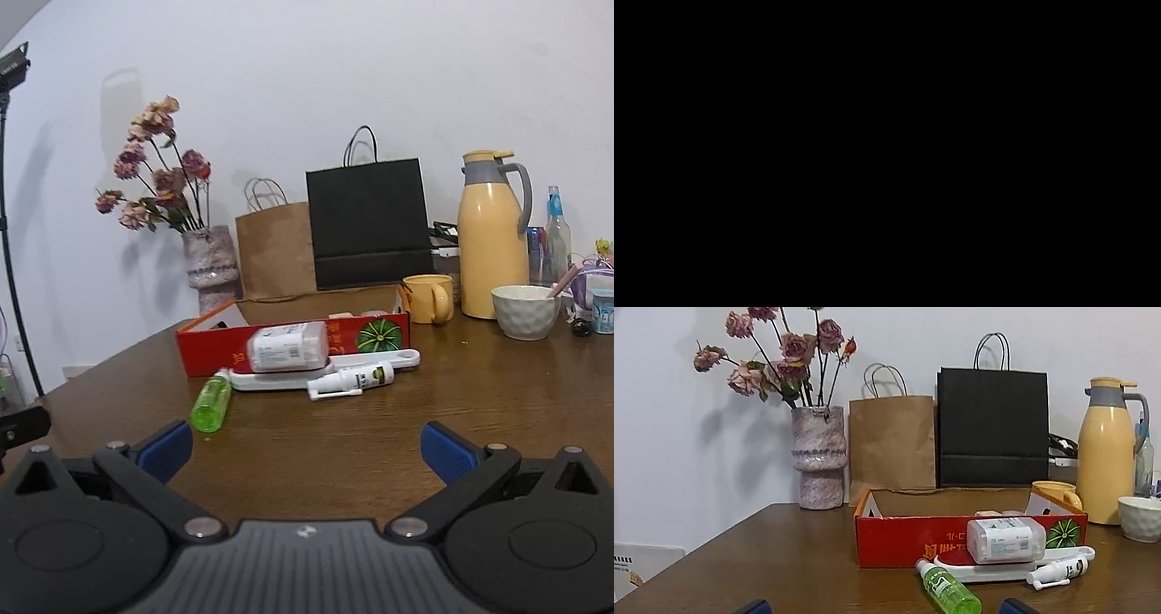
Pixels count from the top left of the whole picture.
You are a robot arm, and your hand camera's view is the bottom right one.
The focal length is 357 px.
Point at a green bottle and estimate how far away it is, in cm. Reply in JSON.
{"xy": [949, 594], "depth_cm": 33.3}
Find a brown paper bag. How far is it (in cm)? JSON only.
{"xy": [892, 444], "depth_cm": 81.5}
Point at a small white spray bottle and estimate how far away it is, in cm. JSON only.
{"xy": [1059, 570], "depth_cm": 39.0}
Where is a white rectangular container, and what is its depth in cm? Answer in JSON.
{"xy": [1005, 534], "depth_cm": 38.4}
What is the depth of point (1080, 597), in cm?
35.6
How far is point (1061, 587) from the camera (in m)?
0.385
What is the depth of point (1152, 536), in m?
0.506
